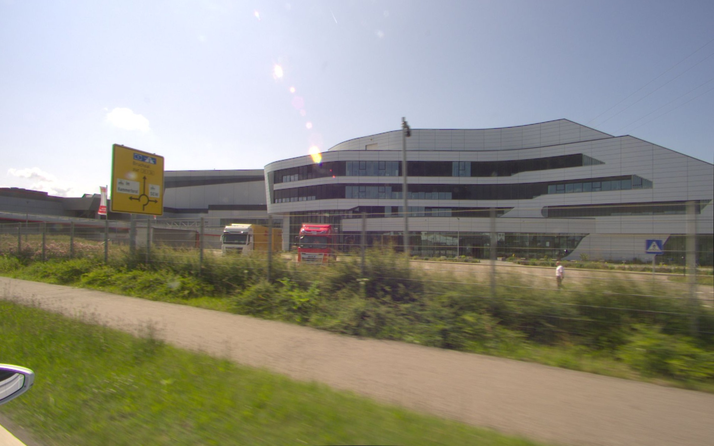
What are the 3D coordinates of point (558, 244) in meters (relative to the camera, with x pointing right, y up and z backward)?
(3.06, -0.21, -5.54)

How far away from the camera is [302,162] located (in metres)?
73.0

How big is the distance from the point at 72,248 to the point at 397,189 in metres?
56.9

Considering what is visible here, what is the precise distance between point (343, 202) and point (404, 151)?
57.9m

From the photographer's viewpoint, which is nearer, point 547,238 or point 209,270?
point 547,238

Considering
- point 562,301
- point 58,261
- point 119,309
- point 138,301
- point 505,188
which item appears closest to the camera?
point 562,301

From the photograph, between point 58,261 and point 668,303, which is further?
point 58,261

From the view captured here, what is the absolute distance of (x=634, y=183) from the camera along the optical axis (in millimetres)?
54710

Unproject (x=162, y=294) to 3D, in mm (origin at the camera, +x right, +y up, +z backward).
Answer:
(-4830, -1549, -9045)

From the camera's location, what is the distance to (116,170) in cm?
1283

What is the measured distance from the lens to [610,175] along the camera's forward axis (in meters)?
56.6

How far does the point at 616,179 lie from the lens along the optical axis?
2213 inches

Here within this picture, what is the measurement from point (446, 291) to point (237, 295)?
4.56 meters

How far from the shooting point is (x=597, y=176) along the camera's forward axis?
5765 centimetres

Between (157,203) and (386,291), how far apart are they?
11.3 meters

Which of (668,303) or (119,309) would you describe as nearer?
(668,303)

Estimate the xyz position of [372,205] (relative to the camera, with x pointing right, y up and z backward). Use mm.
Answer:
(2798, 4345, -67084)

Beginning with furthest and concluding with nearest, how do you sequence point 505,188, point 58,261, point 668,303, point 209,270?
1. point 505,188
2. point 58,261
3. point 209,270
4. point 668,303

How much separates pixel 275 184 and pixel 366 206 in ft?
75.6

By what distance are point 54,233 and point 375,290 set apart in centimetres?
1446

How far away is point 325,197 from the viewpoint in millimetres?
69079

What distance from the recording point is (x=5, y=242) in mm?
17226

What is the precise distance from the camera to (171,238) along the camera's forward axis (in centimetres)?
1051
